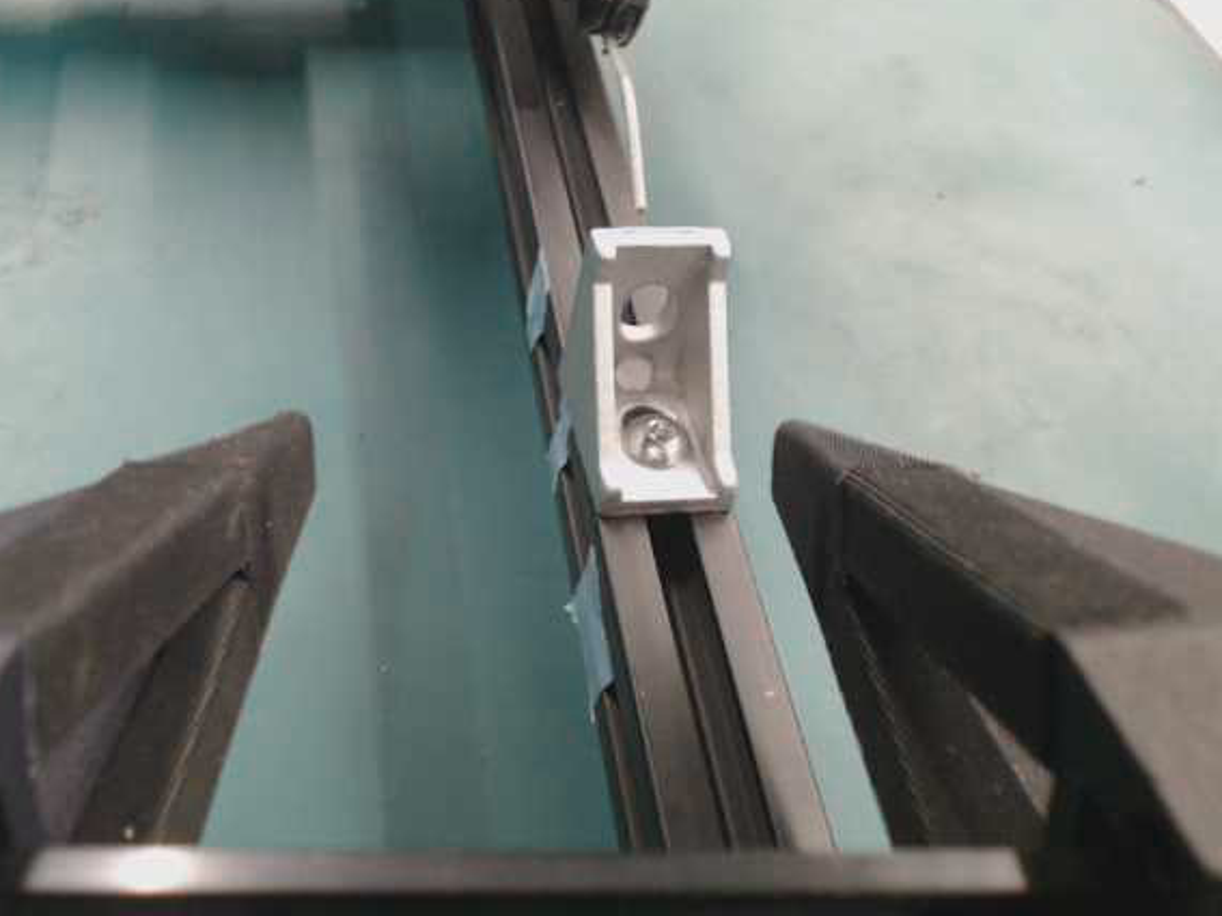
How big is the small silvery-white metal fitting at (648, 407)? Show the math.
Physical size ≈ 3.7 cm
Opposite edges: (643, 229), (651, 511)
Size in pixels = sqrt((651 - 643)^2 + (511 - 229)^2) = 282 px
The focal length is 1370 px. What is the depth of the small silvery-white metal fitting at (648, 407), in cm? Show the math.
Distance from the camera = focal length * physical size / size in pixels = 1370 * 3.7 / 282 = 18.0 cm
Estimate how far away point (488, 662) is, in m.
0.21
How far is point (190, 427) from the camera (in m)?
0.23
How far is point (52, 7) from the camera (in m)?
0.32
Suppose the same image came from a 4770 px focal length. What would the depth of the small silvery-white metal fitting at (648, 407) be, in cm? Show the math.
Distance from the camera = focal length * physical size / size in pixels = 4770 * 3.7 / 282 = 62.6 cm
